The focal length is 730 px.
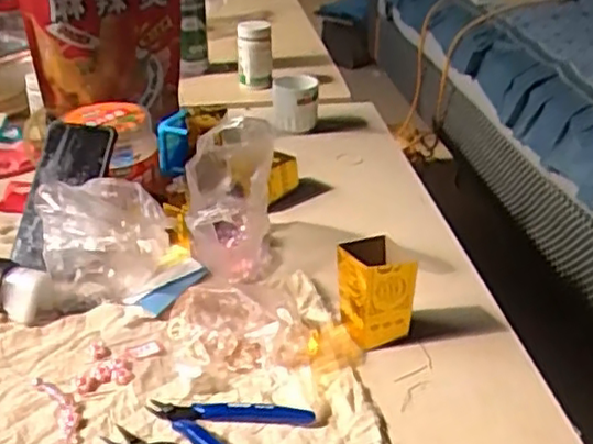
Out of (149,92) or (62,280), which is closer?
(62,280)

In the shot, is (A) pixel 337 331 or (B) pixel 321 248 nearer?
(A) pixel 337 331

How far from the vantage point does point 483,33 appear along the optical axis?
171.2cm

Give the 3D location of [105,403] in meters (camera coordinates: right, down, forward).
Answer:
(-0.147, 0.140, 0.557)

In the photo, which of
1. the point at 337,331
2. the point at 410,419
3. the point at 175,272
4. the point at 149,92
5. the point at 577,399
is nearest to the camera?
the point at 410,419

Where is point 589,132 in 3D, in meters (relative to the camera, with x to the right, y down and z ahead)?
(0.498, -0.153, 1.257)

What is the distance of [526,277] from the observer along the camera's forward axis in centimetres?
179.1

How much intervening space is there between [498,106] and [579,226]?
368 mm

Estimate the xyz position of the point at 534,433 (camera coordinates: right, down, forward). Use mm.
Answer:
(175, 156, 545)

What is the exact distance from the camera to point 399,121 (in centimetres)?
219.0

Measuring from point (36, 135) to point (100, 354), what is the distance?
0.44 metres

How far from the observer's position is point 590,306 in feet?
4.66

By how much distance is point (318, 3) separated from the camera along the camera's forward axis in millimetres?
2689

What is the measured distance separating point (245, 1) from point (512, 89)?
0.61 meters

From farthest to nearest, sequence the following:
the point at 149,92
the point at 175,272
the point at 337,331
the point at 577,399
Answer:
the point at 577,399, the point at 149,92, the point at 175,272, the point at 337,331

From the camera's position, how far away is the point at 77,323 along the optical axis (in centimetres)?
64.5

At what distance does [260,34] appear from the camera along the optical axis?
1.07 metres

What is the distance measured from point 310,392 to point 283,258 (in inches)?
8.19

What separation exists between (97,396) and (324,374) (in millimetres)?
179

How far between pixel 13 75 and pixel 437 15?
54.91 inches

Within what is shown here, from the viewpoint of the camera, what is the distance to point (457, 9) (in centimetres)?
199.9

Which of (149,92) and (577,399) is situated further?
(577,399)

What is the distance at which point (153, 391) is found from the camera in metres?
0.57
